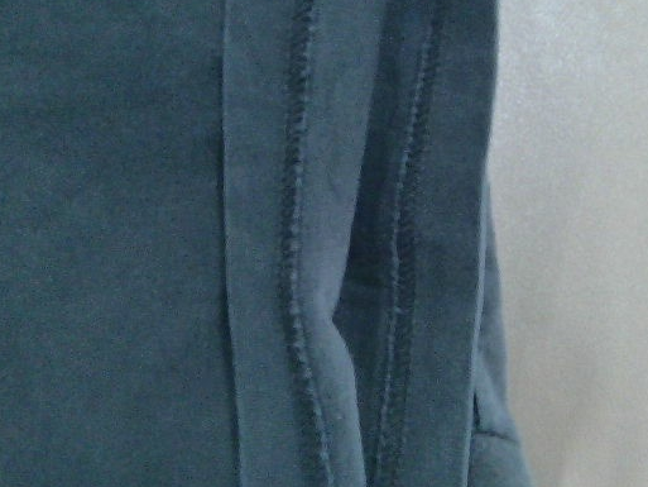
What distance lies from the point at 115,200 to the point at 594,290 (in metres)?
0.130

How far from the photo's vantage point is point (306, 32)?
14.6cm

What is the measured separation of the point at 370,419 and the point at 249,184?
0.065m

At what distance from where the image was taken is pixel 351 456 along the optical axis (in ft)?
0.454

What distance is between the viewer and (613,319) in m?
0.161

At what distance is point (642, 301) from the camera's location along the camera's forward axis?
16.3cm

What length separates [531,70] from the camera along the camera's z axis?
0.163m

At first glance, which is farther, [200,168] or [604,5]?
[604,5]

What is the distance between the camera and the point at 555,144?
16.3 cm

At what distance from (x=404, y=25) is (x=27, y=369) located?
0.124m

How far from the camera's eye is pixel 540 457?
0.513ft

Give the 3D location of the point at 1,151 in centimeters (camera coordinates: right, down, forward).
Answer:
(-7.6, -2.2, 14.2)

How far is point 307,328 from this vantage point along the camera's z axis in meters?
0.140

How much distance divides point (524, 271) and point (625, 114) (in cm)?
5.6

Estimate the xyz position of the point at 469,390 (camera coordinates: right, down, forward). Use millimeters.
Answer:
(36, 37, 144)

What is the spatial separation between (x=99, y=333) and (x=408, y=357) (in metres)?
0.075

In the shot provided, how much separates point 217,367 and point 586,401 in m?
0.101

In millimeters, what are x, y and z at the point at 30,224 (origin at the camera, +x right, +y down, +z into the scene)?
(-69, -4, 142)

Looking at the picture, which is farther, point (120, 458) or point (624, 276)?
point (624, 276)

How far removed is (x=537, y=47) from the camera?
0.164 metres
